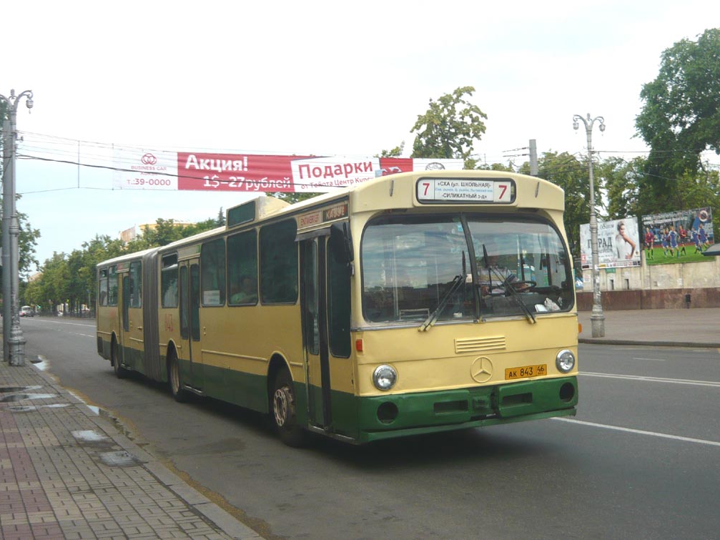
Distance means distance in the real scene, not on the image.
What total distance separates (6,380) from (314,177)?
55.3 feet

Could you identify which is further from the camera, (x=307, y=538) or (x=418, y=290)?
(x=418, y=290)

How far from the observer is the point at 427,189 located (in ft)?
27.2

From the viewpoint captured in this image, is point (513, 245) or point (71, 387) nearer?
point (513, 245)

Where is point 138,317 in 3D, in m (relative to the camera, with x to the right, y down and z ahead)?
(-4.74, 1.01, 18.10)

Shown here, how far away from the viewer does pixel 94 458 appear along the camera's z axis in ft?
29.6

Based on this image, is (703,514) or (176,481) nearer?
(703,514)

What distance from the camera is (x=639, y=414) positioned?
1075 centimetres

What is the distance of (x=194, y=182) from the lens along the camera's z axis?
31336mm

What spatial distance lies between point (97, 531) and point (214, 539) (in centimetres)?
91

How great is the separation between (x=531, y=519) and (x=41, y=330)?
56.3 metres

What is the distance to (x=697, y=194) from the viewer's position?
239ft

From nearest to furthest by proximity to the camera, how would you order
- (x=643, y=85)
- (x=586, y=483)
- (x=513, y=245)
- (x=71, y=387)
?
(x=586, y=483) < (x=513, y=245) < (x=71, y=387) < (x=643, y=85)

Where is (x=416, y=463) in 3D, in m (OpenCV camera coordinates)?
(0.57, 1.95, 8.55)

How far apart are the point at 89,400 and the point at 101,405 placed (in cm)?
77

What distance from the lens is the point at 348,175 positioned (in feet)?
113

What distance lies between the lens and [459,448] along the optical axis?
923 centimetres

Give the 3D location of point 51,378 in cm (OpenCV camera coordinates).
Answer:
(-729, 255, 1996)

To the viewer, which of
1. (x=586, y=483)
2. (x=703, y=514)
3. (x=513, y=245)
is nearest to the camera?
(x=703, y=514)

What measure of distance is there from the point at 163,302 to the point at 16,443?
232 inches

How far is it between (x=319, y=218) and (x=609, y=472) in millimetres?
3817

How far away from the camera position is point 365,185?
816cm

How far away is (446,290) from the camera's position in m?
8.19
